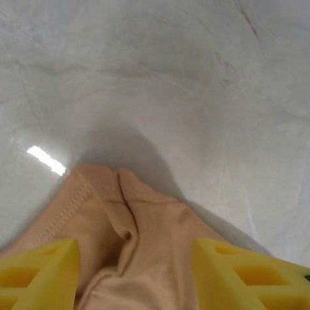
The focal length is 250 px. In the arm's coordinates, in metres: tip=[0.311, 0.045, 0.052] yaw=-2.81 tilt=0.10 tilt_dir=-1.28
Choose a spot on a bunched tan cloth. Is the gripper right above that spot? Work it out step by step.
Bunched tan cloth: at (137, 226)
Spot straight below the gripper: (135, 231)
Gap right in the image ≈ 0.001 m
Gap up in the image ≈ 0.001 m
Image right, in the arm's axes = (cos(yaw), sin(yaw)) = (cos(-2.81), sin(-2.81)) = (-0.946, -0.326)
Image up, in the arm's axes = (-sin(yaw), cos(yaw)) = (0.326, -0.946)
Move = gap right × image right + gap up × image up = 0.001 × (-0.946, -0.326) + 0.001 × (0.326, -0.946) = (-0.001, -0.001) m
Goal = tip + move = (0.311, 0.045) + (-0.001, -0.001) = (0.310, 0.044) m
Length of the move = √((-0.001)² + (-0.001)²) = 0.001 m
Lined up (within 0.02 m)? 0.001 < 0.02, so yes
